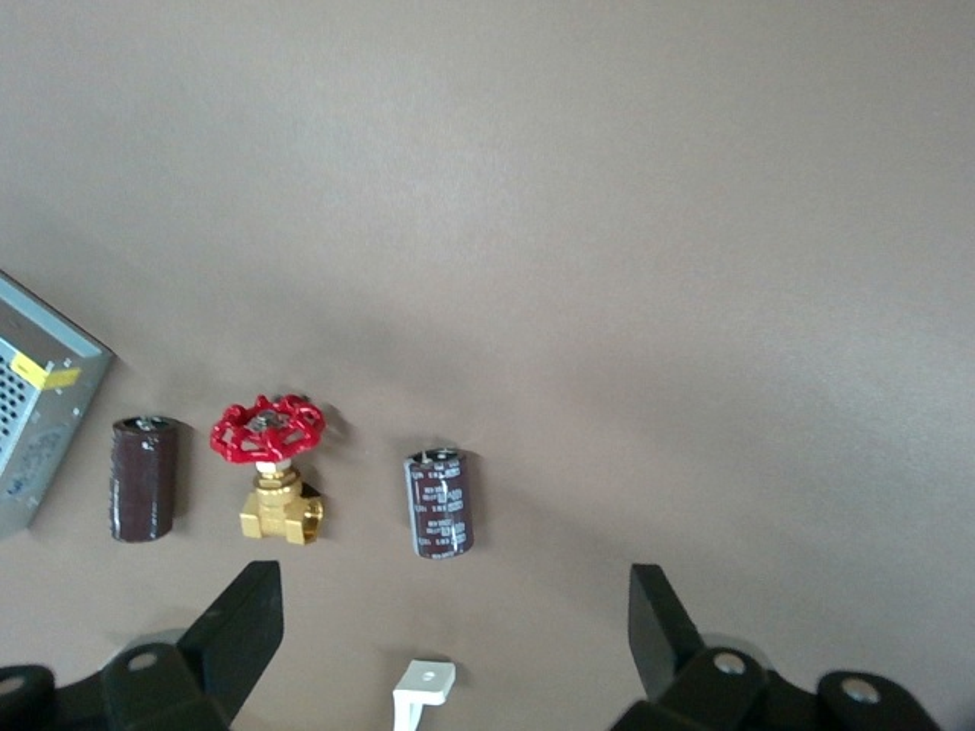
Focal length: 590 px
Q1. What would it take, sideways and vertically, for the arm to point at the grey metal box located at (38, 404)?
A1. Left 8.6in and up 1.4in

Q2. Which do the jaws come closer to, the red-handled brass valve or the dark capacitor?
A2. The dark capacitor

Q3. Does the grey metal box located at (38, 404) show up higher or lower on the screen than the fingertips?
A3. Higher

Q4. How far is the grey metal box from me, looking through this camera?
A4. Approximately 11.6in

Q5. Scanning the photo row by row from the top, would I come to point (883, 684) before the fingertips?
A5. No

